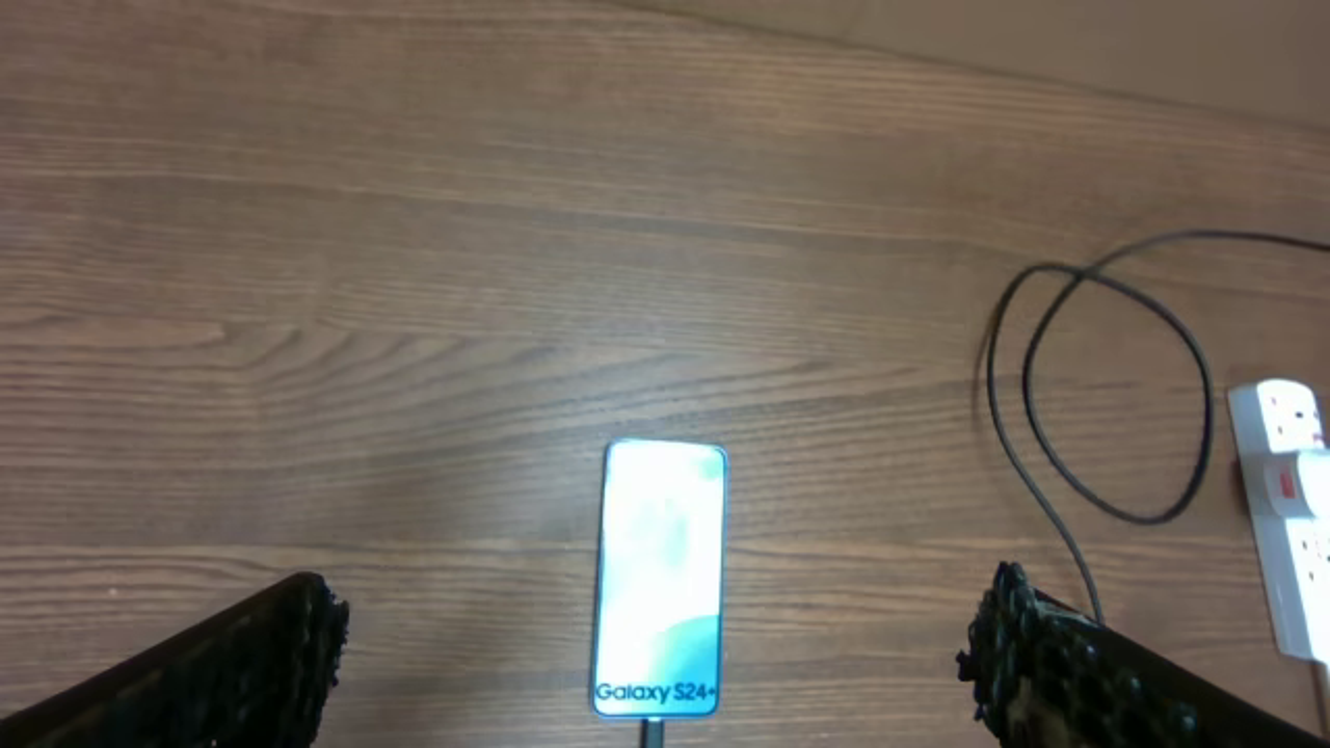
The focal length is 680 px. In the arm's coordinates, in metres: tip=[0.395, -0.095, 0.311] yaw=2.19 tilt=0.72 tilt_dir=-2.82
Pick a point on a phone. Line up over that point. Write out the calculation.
Phone: pixel (668, 476)
Going straight down, the gripper lands at: (526, 550)
Error right in the image ≈ 0.083 m
Error up in the image ≈ 0.044 m
Image right, in the arm's axes = (cos(yaw), sin(yaw)) = (cos(2.19), sin(2.19)) = (-0.580, 0.814)
Image up, in the arm's axes = (-sin(yaw), cos(yaw)) = (-0.814, -0.580)
Move = error right × image right + error up × image up = 0.083 × (-0.580, 0.814) + 0.044 × (-0.814, -0.580) = (-0.084, 0.042) m
Goal = tip + move = (0.395, -0.095) + (-0.084, 0.042) = (0.311, -0.053) m
Length of the move = √((-0.084)² + 0.042²) = 0.094 m
Lined up before moving (within 0.02 m)? 0.094 ≥ 0.02, so no
